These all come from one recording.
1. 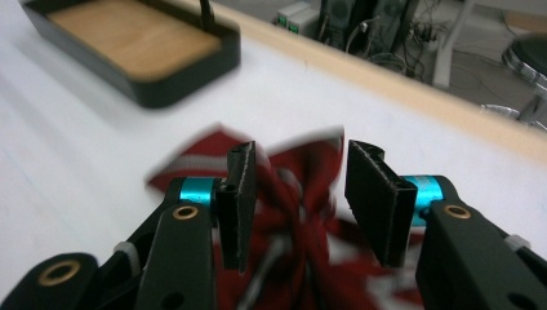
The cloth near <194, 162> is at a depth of 15cm.
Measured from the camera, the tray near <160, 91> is 18cm away.
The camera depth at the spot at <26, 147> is 16cm.
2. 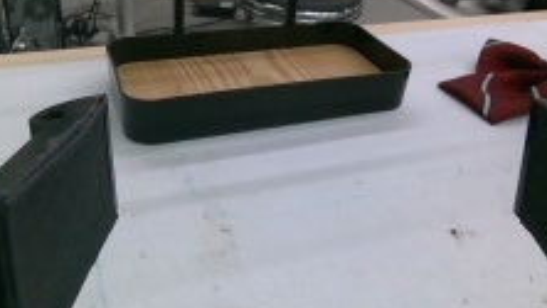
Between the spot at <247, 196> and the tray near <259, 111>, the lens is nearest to the spot at <247, 196>.
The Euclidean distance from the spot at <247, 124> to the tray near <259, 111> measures 1cm.
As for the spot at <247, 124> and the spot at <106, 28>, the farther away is the spot at <106, 28>.
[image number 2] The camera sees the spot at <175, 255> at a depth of 25cm.
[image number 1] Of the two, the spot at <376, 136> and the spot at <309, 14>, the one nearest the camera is the spot at <376, 136>.
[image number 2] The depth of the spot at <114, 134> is 33cm.
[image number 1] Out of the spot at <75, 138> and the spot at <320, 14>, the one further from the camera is the spot at <320, 14>.
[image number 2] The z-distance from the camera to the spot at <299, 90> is 34cm.
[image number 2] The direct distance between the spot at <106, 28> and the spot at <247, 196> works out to 200cm.
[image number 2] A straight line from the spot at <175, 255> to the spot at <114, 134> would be 11cm long.
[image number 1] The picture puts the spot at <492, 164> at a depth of 17cm.
